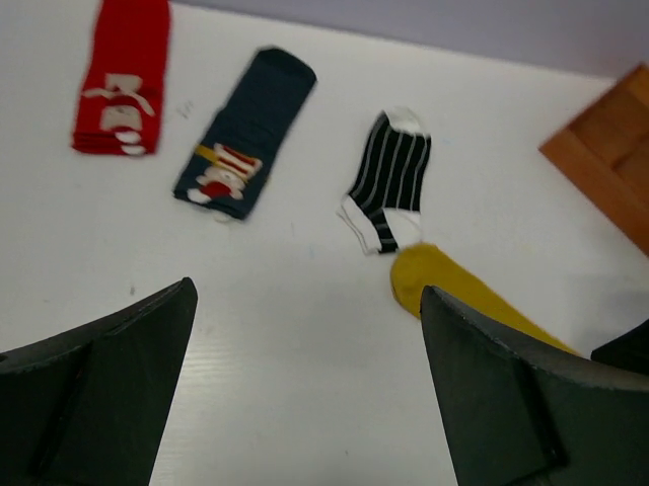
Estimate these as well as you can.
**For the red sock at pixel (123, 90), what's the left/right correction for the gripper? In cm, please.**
left: 21.5

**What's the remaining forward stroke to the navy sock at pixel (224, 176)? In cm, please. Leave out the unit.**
23.7

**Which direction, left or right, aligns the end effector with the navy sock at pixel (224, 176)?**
left

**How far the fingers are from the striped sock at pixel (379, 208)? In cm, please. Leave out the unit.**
30.9

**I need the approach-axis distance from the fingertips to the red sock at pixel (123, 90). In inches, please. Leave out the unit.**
12.5

